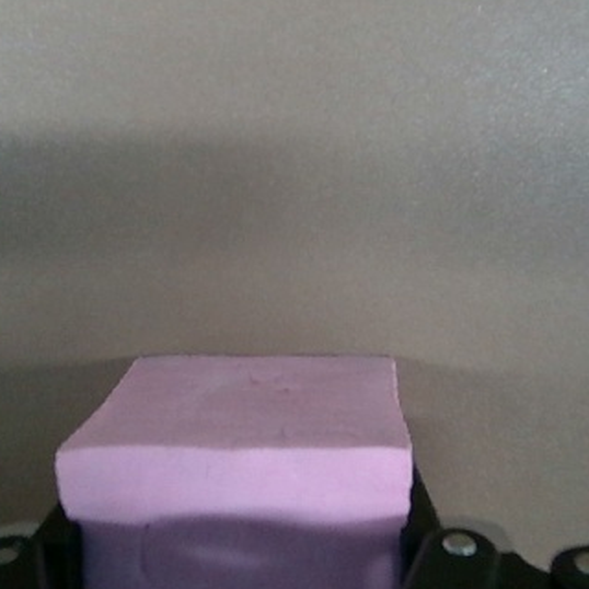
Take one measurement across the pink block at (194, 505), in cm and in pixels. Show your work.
Physical size ≈ 5.8 cm
Edge pixels: (65, 505), (407, 505)
Size in pixels = 407 - 65 = 342 px
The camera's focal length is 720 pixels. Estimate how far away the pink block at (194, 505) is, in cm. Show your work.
Depth = focal length × physical size / size in pixels = 720 × 5.8 / 342 = 12.2 cm
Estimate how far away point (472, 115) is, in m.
0.17
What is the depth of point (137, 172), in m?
0.17
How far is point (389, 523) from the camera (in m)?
0.12
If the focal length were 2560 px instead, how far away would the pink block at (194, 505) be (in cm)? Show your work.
Depth = focal length × physical size / size in pixels = 2560 × 5.8 / 342 = 43.4 cm
